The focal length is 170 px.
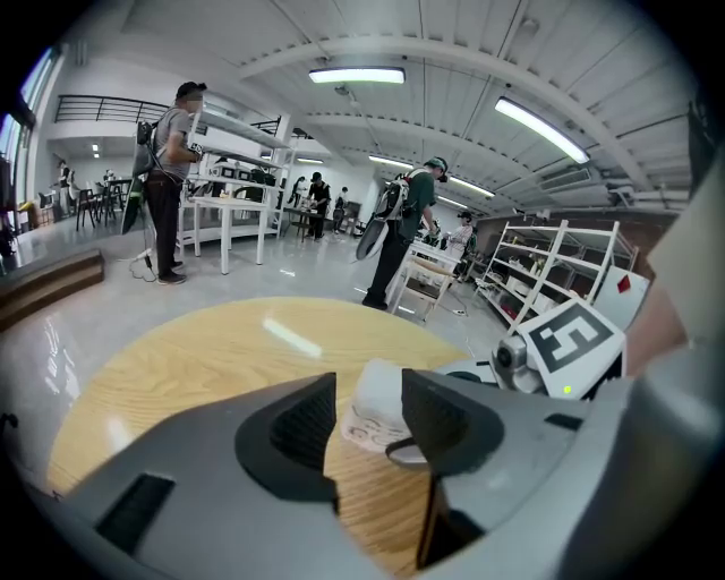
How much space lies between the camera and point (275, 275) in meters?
1.85

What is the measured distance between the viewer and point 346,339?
0.28 metres

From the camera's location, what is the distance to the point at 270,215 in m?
3.24

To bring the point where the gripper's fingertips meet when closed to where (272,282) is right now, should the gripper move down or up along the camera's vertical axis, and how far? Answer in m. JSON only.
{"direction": "up", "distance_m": 0.117}

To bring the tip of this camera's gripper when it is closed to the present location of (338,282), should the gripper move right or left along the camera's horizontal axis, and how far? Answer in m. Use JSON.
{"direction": "left", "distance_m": 0.356}

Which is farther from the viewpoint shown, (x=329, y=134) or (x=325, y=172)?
(x=325, y=172)

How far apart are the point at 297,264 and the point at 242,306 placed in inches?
87.77

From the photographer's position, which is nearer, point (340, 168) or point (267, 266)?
point (267, 266)

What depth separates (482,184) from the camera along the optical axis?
371.5cm

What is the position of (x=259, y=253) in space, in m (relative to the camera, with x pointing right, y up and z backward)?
(-1.309, 0.442, -1.912)

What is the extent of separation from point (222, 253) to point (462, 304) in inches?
142.48

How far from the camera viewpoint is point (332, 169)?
4.51m

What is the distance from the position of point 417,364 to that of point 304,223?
3.79 meters

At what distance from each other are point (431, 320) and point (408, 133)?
3.35 m

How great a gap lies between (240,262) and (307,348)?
2252 millimetres

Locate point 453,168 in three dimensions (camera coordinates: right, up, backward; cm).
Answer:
(227.4, 310.4, -357.7)

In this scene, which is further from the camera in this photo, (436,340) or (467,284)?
(467,284)

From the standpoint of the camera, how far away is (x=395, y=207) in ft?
4.61

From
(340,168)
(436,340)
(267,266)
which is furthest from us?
(340,168)

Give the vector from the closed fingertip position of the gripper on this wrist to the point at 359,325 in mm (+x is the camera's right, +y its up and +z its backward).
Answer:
(-18, -17, -210)

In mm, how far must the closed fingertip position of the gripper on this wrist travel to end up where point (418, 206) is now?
1566

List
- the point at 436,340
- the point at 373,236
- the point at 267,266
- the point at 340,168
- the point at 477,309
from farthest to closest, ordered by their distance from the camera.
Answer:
the point at 340,168 → the point at 477,309 → the point at 267,266 → the point at 373,236 → the point at 436,340

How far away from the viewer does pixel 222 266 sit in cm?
148.6

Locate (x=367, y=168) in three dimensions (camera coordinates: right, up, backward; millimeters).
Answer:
(69, 3500, -4364)

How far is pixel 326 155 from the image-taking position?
4362mm

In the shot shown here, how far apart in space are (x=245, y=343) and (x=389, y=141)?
4711mm

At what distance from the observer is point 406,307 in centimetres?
210.4
